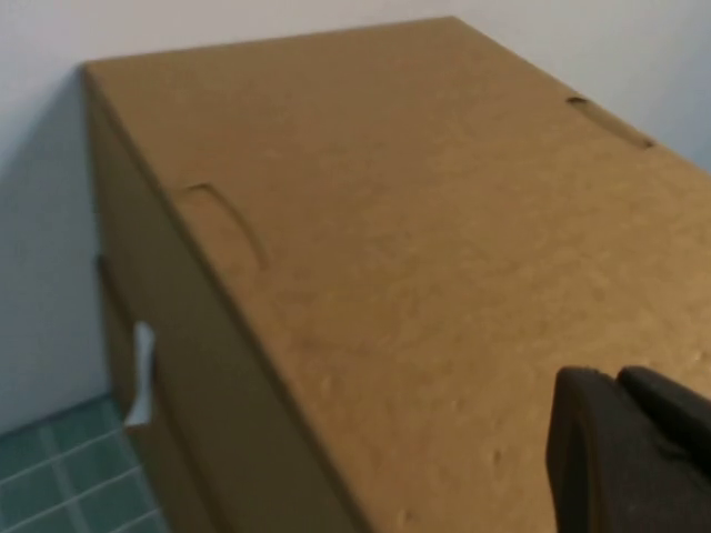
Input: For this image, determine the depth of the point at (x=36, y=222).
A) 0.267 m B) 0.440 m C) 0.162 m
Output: B
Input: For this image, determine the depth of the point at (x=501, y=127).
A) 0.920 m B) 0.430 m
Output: B
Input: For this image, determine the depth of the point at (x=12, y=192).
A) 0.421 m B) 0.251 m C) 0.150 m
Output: A
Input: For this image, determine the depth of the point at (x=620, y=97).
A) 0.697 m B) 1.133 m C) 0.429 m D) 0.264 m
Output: A
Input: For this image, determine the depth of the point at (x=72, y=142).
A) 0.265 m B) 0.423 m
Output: B
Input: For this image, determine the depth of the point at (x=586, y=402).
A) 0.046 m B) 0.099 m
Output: B
